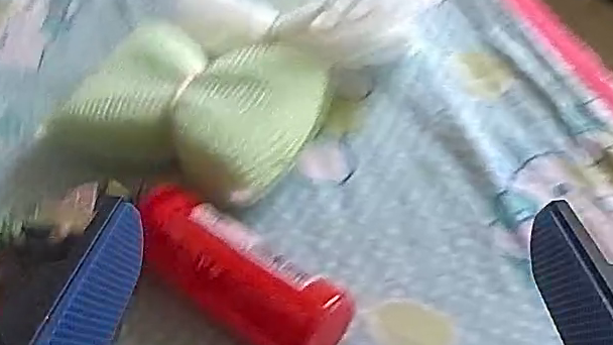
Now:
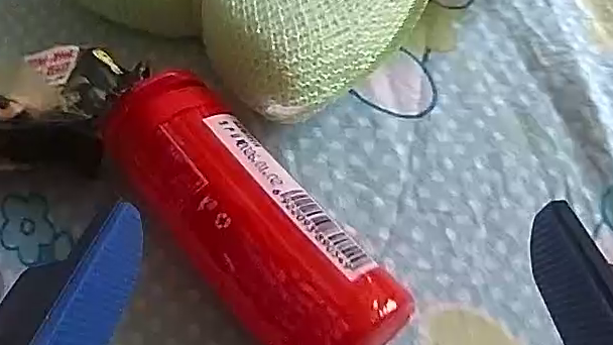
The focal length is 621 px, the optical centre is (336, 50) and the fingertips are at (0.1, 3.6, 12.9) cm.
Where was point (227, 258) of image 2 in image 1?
[223, 299]
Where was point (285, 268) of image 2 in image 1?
[260, 292]
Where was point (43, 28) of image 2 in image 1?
[67, 177]
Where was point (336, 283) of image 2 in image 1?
[293, 295]
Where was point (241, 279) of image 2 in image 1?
[235, 307]
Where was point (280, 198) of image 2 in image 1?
[248, 250]
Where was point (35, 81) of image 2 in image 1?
[73, 210]
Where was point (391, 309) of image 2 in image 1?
[335, 302]
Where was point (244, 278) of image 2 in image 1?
[236, 306]
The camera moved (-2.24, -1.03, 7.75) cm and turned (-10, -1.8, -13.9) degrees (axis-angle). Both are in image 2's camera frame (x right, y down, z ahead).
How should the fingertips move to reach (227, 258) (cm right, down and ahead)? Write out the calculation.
Same point in image 1: (223, 299)
Lens distortion: too large to triangulate
Depth by eye ≈ 13.4 cm
Right of the camera ≈ -2.5 cm
Down from the camera ≈ 4.8 cm
From the fingertips = (right, down, depth) − fingertips = (-2.5, 4.8, 13.4) − (0.1, 3.6, 12.9) = (-2.6, 1.2, 0.5) cm
Between the fingers? maybe
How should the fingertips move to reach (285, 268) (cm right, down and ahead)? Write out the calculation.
Same point in image 1: (260, 292)
Lens distortion: large, but it mostly cancels out here
Without the rotation = (260, 292) rotated by (10, 1.8, 13.9) degrees = (242, 153)
Disparity in y = 153 − 268 = -115 px
Pixels from centre = 153 − 50 = 103 px
Depth = (focal length × move down − pixels from centre × move ahead) / disparity = (621 × (-1.03) − 103 × 7.75) / (-115) = (-639.63 − 798.25) / (-115) = -1437.88 / (-115) = 12.5 cm
Right of the camera ≈ -1.1 cm
Down from the camera ≈ 4.6 cm
From the fingertips = (right, down, depth) − fingertips = (-1.1, 4.6, 12.5) − (0.1, 3.6, 12.9) = (-1.2, 1.0, -0.4) cm
Between the fingers? yes
